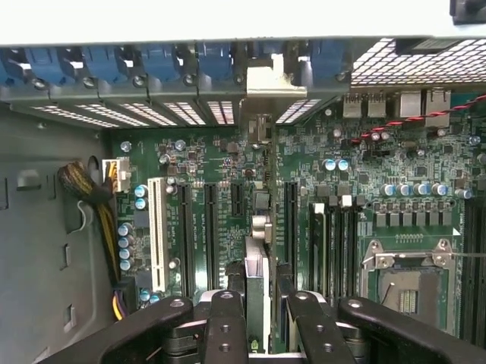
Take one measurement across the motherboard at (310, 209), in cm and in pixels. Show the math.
Actual span ≈ 28.6 cm
Edge pixels: (120, 193), (480, 225)
Span in the image = √((480 - 120)² + (225 - 193)²) = 361 px
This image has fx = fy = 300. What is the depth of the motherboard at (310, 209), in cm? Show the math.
Depth = focal length · actual span / span in the image = 300 · 28.6 / 361 = 23.8 cm
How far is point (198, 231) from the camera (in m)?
0.234
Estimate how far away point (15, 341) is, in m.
0.137
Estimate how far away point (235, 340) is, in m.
0.078
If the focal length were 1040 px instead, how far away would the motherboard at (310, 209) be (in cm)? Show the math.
Depth = focal length · actual span / span in the image = 1040 · 28.6 / 361 = 82.4 cm
